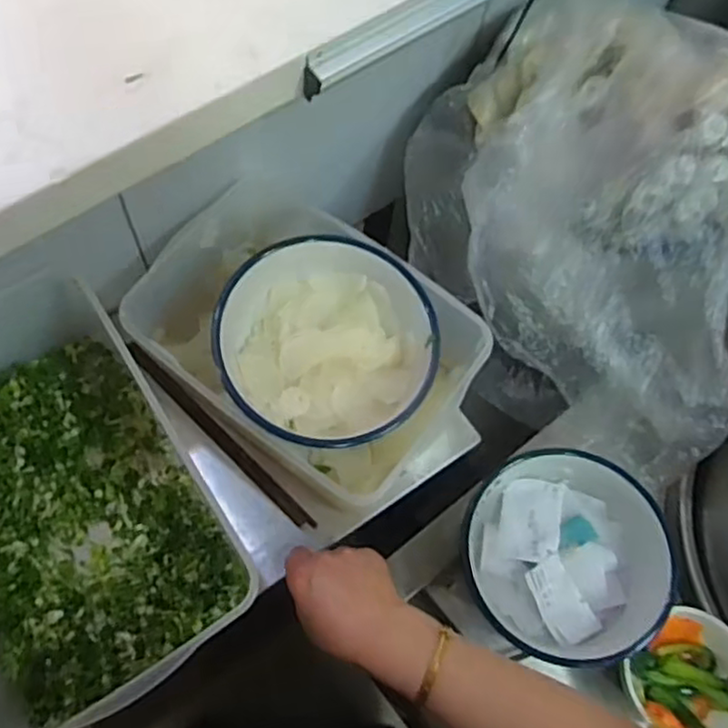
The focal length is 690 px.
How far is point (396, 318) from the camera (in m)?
0.54
